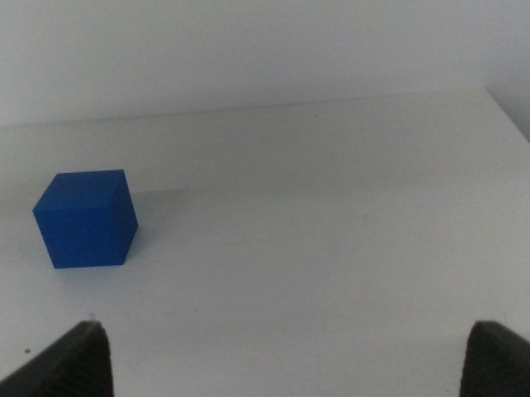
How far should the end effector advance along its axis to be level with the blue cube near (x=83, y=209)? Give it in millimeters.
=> 264 mm
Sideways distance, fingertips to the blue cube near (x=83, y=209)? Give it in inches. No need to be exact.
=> left by 5 in
